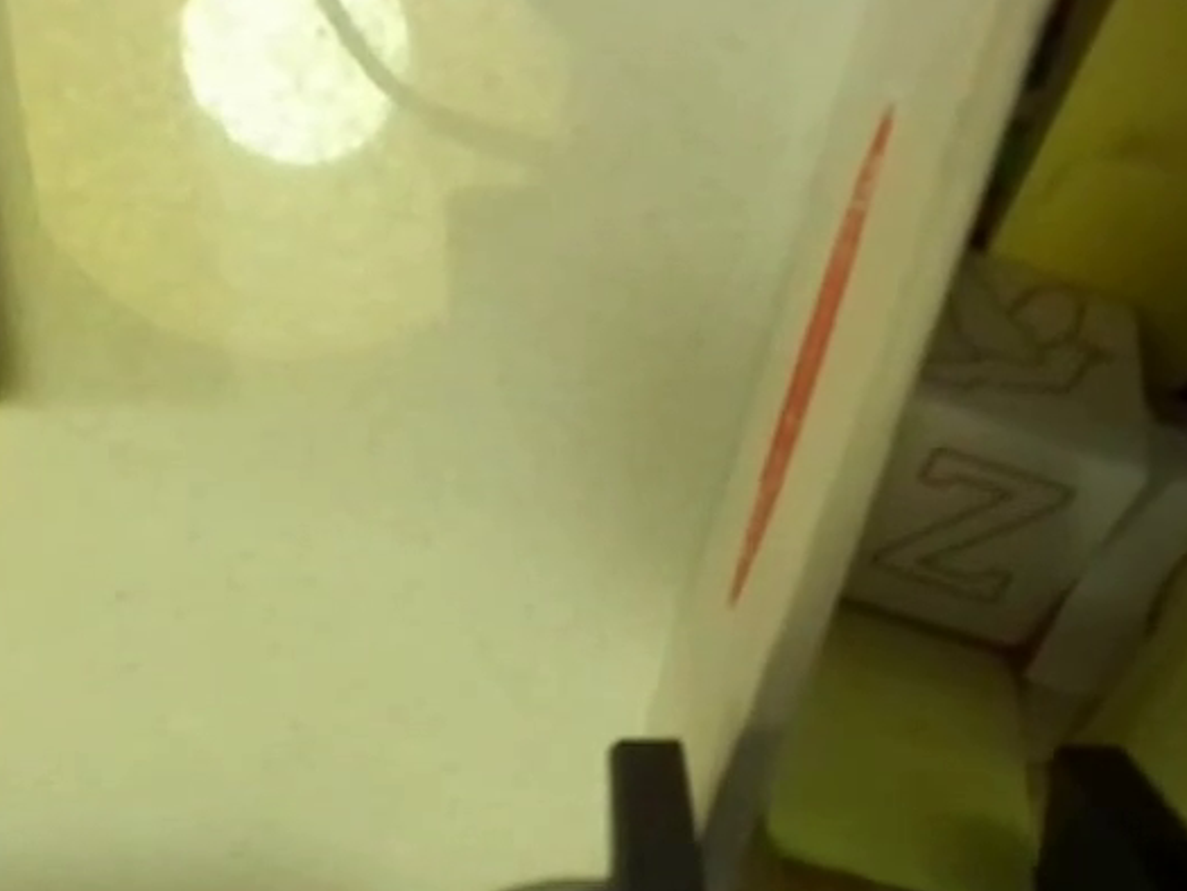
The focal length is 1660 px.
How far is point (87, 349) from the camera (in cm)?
21.0
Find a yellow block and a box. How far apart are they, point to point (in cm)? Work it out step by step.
Yellow block: at (903, 772), depth ≈ 17.6 cm
Box: at (930, 161), depth ≈ 13.5 cm
Gap across the image ≈ 5.2 cm
Depth gap = 17.6 − 13.5 = 4.1 cm
Total distance = √(gap across the image² + depth gap²) = √(5.2² + 4.1²) = 6.6 cm
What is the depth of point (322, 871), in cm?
24.5
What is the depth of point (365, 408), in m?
0.212
